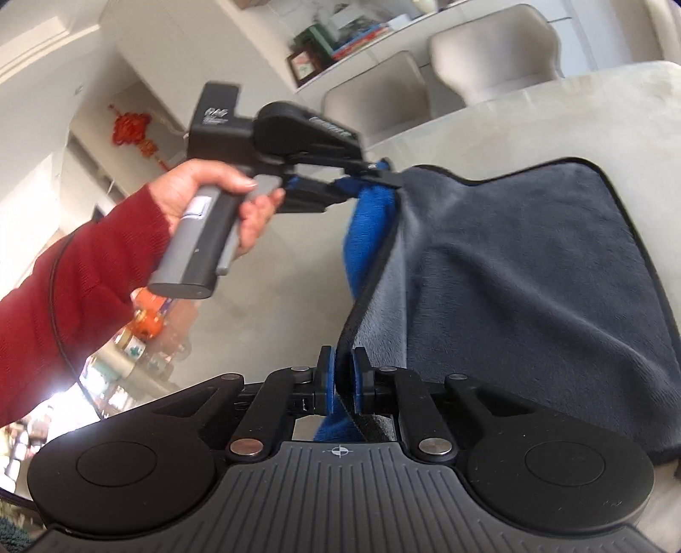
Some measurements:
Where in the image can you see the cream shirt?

not found

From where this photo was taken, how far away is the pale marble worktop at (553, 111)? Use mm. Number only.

377

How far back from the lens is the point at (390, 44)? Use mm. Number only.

1022

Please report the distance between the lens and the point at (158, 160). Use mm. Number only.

2900

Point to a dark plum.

not found

